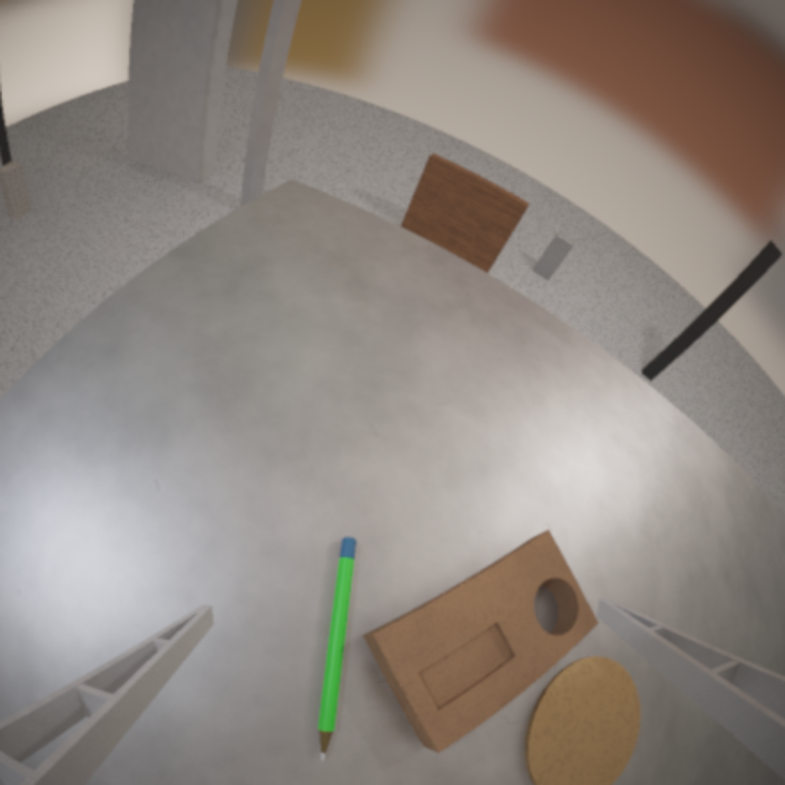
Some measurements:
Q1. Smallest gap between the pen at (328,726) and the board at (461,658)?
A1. Roughly 1.0 centimetres.

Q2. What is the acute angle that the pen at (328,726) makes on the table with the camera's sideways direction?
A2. Roughly 86 deg.

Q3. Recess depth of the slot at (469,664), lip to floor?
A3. Roughly 0.4 centimetres.

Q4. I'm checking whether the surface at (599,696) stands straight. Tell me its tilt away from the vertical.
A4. Roughly 90 deg.

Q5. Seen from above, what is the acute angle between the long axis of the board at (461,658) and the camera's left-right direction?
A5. Roughly 29 deg.

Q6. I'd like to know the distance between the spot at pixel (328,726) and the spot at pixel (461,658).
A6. Roughly 7.4 centimetres.

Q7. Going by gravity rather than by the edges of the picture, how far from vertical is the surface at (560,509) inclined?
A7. Roughly 90 deg.

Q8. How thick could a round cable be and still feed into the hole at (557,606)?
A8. Roughly 3.5 centimetres.

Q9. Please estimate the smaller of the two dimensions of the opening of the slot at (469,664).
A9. Roughly 2.3 centimetres.

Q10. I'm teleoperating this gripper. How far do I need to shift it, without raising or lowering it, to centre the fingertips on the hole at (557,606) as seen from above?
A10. Roughly 12.7 centimetres.

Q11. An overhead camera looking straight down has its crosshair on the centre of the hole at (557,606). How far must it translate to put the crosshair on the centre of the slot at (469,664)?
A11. Roughly 6.7 centimetres.

